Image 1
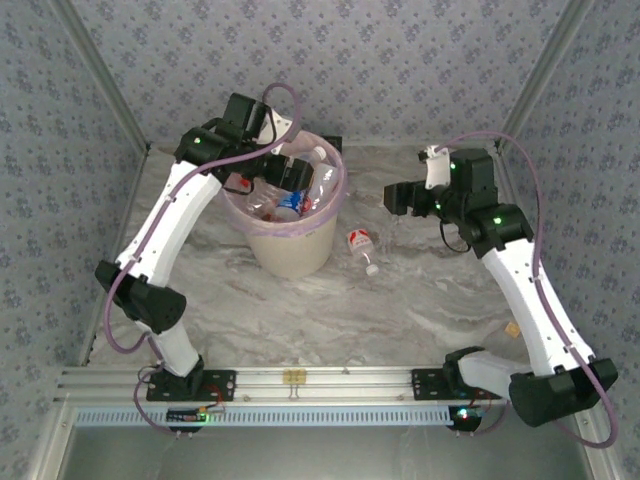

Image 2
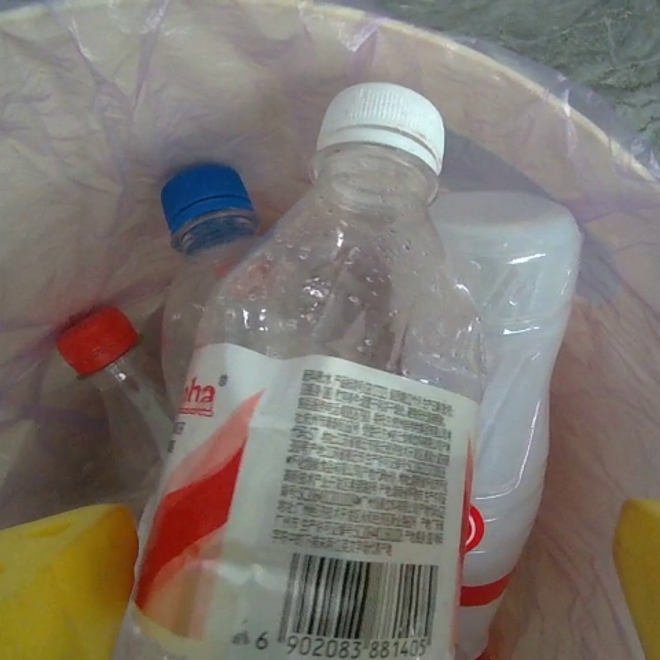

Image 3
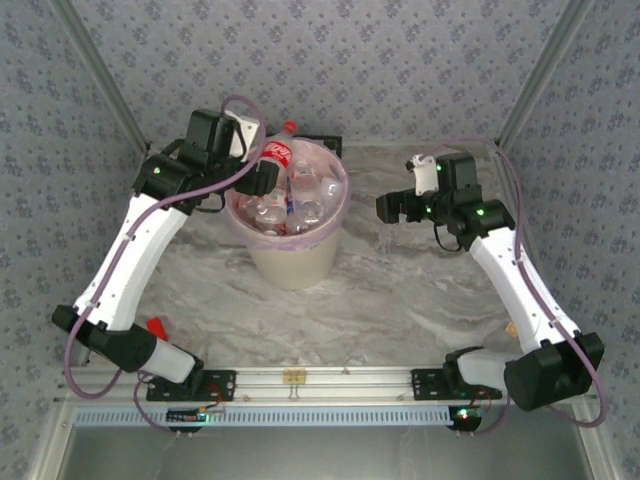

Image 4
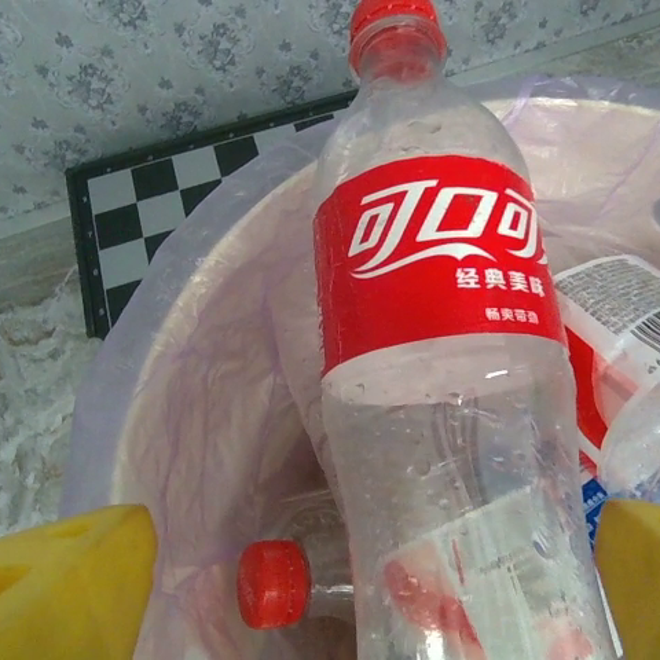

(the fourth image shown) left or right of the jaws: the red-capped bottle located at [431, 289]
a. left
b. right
b
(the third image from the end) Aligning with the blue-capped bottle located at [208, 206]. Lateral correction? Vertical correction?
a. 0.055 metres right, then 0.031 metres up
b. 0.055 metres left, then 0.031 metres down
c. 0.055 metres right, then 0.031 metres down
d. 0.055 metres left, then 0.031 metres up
d
